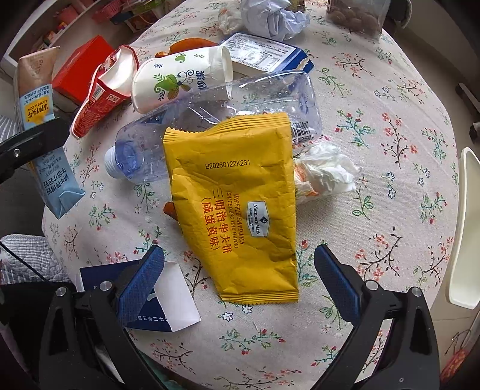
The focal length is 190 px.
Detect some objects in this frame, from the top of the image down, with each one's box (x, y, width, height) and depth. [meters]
blue and white box: [220, 33, 94, 43]; 0.145 m
white paper cup: [131, 46, 101, 68]; 0.117 m
clear plastic container: [105, 71, 217, 112]; 0.128 m
yellow snack wrapper: [163, 113, 135, 191]; 0.105 m
crumpled white tissue: [294, 142, 69, 62]; 0.097 m
blue and white box: [77, 260, 123, 72]; 0.106 m

